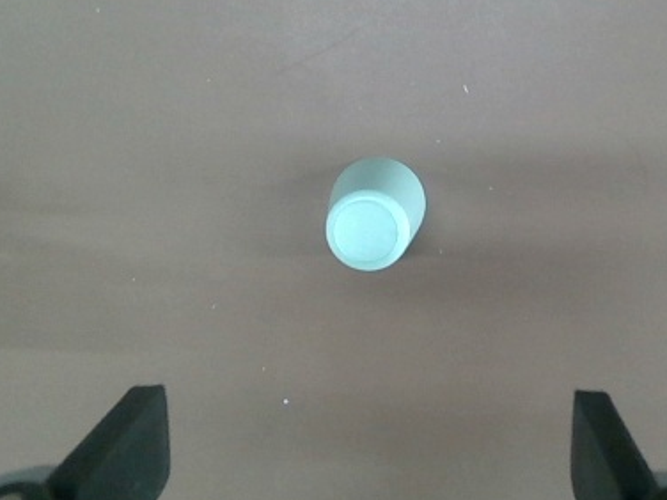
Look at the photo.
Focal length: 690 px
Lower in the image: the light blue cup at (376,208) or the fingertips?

The fingertips

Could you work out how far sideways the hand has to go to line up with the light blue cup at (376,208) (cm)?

Left by 1.7 centimetres

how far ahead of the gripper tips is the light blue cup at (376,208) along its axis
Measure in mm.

294 millimetres

